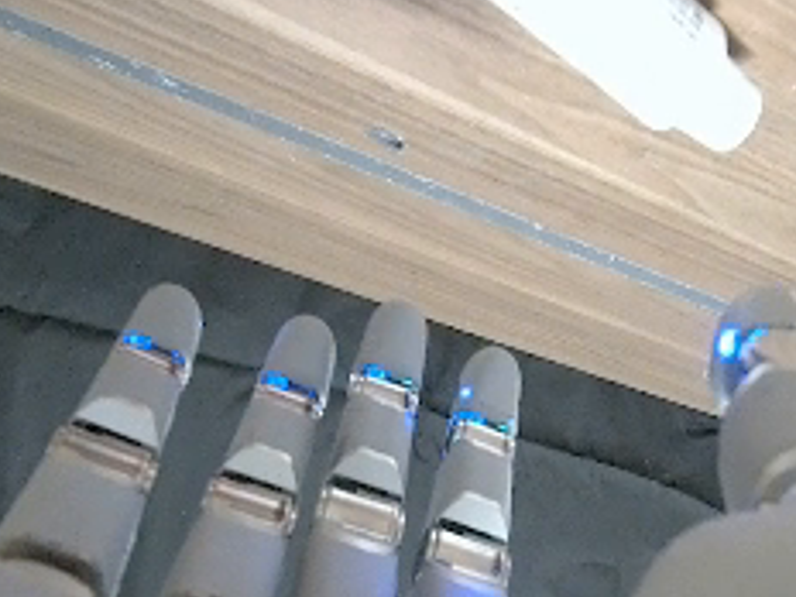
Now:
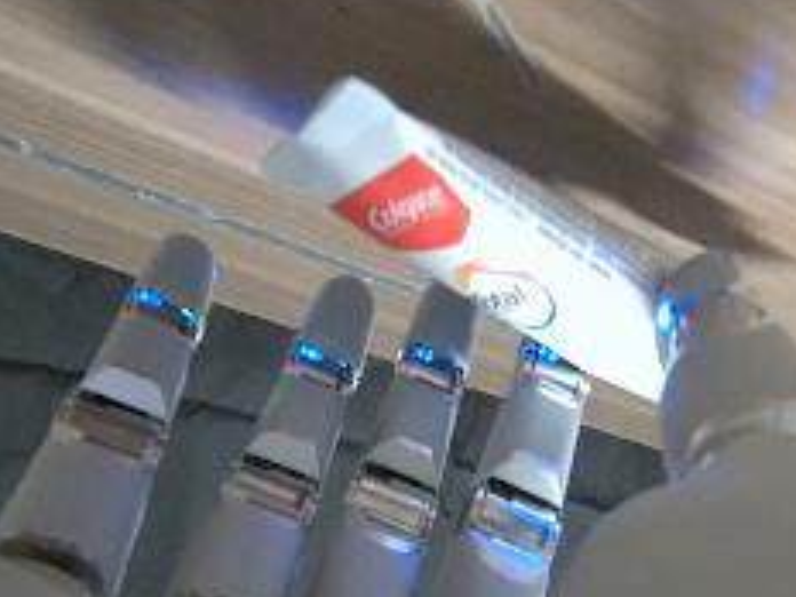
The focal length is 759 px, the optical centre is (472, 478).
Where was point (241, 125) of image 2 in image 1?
out of view
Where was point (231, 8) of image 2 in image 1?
out of view
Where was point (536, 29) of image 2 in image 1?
out of view
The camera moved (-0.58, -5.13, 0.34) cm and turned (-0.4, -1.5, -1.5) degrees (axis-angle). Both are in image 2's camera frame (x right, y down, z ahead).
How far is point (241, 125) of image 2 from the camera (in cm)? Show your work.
In image 1: out of view, so can't triangulate
Depth by eye ≈ 18.6 cm
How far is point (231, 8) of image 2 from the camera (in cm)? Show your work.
In image 1: out of view, so can't triangulate
Depth by eye ≈ 13.2 cm
